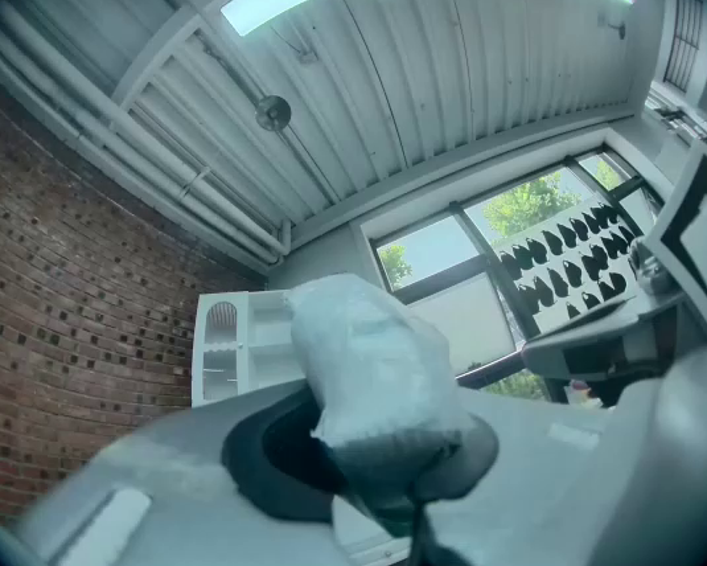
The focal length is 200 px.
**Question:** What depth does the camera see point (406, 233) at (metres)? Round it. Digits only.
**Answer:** 1.98

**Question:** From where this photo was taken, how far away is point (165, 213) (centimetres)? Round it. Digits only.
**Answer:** 109

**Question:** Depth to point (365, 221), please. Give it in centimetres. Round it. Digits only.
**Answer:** 181

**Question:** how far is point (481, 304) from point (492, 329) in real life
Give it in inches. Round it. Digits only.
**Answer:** 9

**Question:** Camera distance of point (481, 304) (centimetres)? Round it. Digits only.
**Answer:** 157

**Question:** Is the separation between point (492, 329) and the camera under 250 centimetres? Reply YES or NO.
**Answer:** YES

